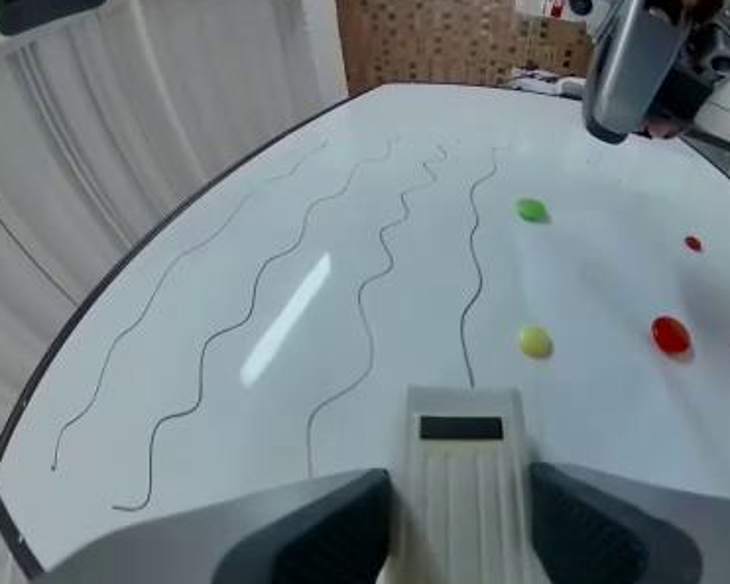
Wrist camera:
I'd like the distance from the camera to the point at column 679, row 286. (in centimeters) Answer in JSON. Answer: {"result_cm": 15.2}
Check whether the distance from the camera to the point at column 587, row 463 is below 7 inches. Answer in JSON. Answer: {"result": true}
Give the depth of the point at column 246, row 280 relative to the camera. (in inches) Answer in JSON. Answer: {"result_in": 10.1}
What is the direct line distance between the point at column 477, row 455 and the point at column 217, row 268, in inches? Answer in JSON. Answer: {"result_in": 10.5}
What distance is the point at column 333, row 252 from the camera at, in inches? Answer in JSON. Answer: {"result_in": 10.1}
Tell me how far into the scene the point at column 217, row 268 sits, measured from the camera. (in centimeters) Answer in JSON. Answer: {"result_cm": 27.8}
